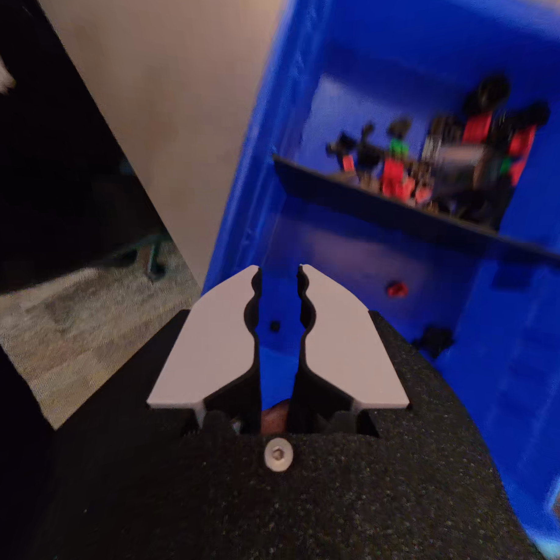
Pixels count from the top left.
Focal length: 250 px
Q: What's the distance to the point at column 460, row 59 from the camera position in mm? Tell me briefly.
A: 187mm, roughly.
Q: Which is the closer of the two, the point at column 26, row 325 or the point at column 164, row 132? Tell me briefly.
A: The point at column 164, row 132, I think.
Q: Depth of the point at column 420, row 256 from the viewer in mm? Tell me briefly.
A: It's roughly 213mm from the lens.
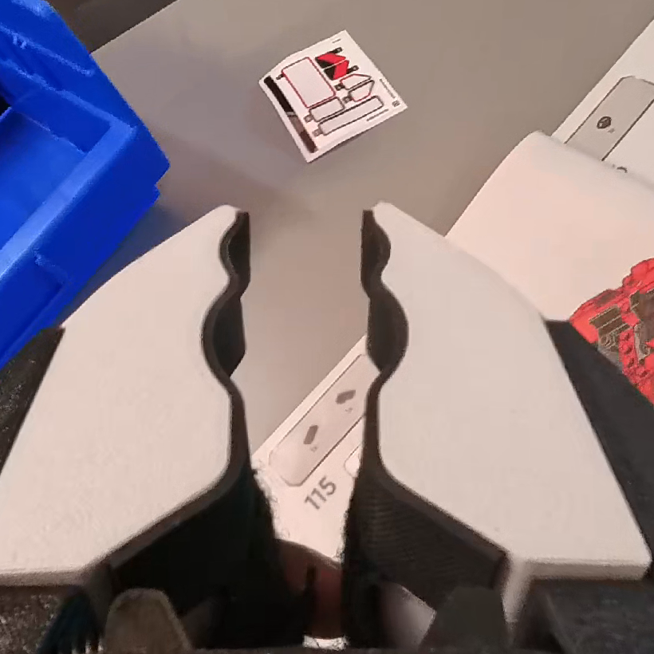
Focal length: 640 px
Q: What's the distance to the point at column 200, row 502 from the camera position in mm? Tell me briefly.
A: 72mm, roughly.
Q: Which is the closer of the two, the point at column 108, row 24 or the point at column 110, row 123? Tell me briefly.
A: The point at column 110, row 123, I think.
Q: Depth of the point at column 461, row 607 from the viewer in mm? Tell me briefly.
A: It's roughly 63mm from the lens.
